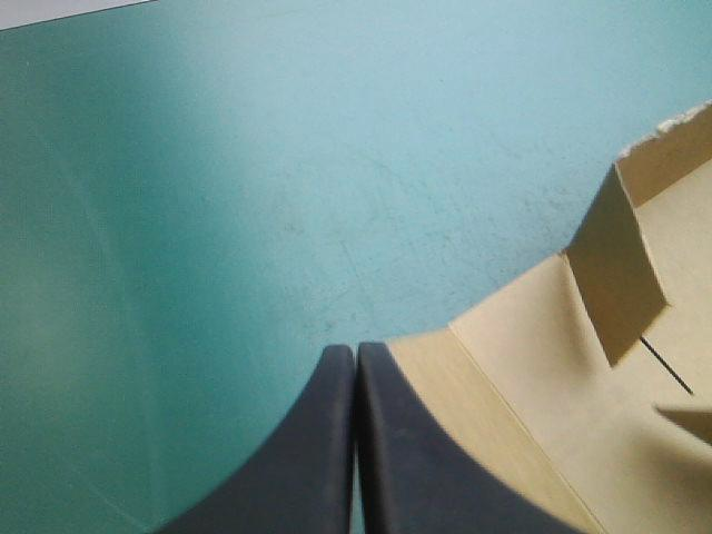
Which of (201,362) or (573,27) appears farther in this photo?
(573,27)

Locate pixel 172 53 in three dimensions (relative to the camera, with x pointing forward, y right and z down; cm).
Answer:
(51.8, -16.7, -17.4)

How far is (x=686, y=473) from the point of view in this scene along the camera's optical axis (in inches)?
12.87

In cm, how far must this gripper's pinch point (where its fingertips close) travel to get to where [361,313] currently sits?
26.6

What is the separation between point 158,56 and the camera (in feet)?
1.69

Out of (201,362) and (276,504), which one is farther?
(201,362)

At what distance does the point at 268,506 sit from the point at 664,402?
1.173 feet

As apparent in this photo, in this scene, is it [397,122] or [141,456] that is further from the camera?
[397,122]

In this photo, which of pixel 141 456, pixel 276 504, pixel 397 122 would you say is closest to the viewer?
pixel 276 504

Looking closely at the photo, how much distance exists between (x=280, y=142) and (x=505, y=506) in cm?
42.5

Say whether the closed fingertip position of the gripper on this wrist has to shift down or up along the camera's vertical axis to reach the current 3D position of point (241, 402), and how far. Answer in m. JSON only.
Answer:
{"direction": "down", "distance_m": 0.072}

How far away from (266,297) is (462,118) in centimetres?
23.5

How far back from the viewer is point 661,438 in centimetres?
33.6

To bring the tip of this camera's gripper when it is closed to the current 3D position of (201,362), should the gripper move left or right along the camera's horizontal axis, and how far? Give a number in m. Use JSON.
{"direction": "left", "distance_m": 0.100}

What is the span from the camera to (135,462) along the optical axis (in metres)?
0.33

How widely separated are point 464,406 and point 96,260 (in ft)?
0.91

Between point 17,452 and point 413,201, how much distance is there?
12.31 inches

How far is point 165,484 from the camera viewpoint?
0.33 meters

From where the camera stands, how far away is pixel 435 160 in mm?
458

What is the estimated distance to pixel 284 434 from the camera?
0.08 m

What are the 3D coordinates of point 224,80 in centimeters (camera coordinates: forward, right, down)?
(50.1, -11.6, -14.5)

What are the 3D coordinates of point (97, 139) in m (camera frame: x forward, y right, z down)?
(0.462, -0.212, -0.084)

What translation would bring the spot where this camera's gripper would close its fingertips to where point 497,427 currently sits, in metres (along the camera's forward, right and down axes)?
(0.219, 0.088, 0.084)

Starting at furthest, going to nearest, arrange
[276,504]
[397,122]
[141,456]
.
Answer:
[397,122], [141,456], [276,504]

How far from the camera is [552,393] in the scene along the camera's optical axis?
13.74 inches

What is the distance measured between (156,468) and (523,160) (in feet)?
1.16

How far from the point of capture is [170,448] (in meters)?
0.34
